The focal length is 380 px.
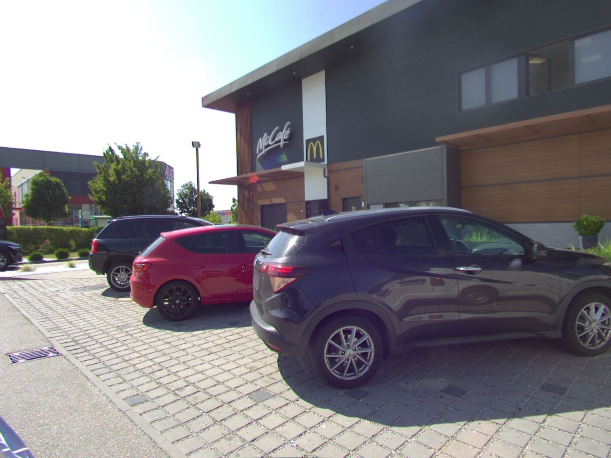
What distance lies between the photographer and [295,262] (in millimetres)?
3433

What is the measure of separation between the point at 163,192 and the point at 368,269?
2302cm

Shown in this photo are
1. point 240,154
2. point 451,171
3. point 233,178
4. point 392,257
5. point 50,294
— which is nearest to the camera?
point 392,257

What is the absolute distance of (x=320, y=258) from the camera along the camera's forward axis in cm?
338

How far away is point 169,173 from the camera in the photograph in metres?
67.6

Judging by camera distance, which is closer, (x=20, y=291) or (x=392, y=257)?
(x=392, y=257)

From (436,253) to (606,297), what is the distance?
180 centimetres

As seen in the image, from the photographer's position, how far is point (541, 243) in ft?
12.4

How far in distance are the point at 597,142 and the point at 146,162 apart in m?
24.2

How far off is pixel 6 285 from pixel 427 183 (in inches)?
535

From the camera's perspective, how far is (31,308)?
7.01 meters

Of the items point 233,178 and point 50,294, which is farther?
point 233,178

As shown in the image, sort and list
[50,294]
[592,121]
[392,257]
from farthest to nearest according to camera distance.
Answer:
[592,121]
[50,294]
[392,257]

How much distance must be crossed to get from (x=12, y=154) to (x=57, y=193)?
10281mm

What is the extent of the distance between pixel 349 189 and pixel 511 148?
6.95m

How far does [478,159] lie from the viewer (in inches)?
548

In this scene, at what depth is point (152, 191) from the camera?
23.1 metres

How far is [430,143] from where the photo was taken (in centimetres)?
1520

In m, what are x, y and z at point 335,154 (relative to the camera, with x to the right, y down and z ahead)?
(1.45, -3.55, 18.62)

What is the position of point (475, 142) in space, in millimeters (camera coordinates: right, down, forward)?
(6084, -3011, 13932)

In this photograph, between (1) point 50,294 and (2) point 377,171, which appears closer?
(1) point 50,294

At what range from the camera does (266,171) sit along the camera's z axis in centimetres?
2249

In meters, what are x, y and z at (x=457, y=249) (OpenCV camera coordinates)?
(1.43, 0.19, 3.65)
